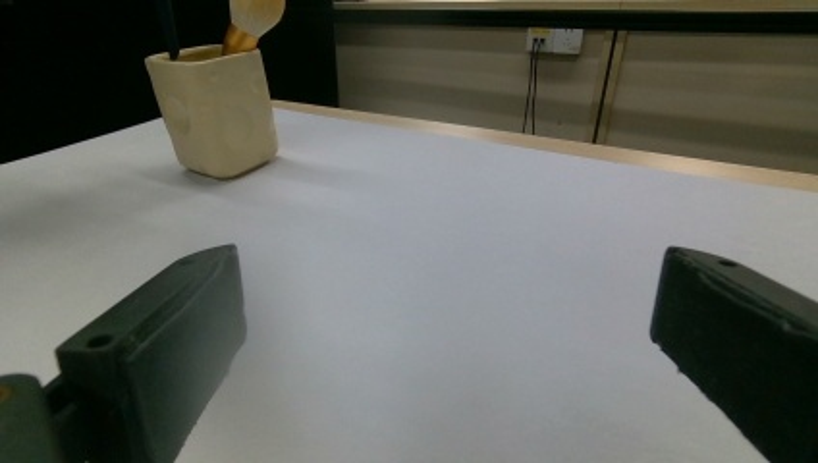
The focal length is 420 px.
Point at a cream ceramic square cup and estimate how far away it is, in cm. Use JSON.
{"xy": [211, 93], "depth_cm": 35.8}
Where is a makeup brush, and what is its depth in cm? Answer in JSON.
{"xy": [251, 24], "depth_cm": 36.5}
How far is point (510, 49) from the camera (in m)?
1.42
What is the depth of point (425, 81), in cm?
160.7
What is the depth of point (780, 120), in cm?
120.2
